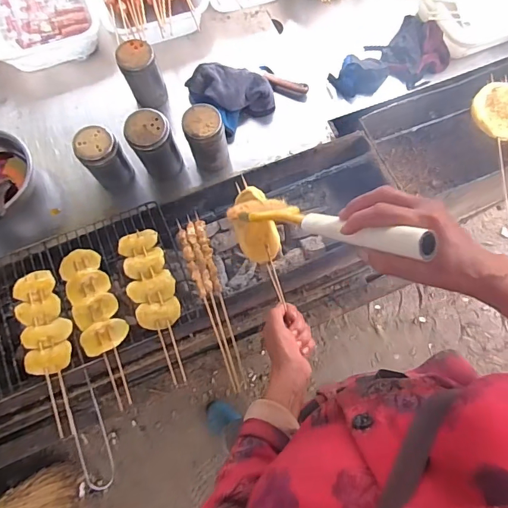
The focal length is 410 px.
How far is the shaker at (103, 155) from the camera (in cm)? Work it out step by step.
Edge pixels: (79, 130), (130, 186)
Actual span ~ 12.8 cm
Span in the image = sqrt((130 - 79)**2 + (186 - 130)**2) = 76 px
Depth = focal length * actual span / span in the image = 410 * 12.8 / 76 = 69.1 cm
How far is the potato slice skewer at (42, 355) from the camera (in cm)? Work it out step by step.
Edge pixels: (32, 271), (63, 438)
Actual span ~ 25.2 cm
Span in the image = sqrt((63 - 32)**2 + (438 - 271)**2) = 170 px
Depth = focal length * actual span / span in the image = 410 * 25.2 / 170 = 60.8 cm
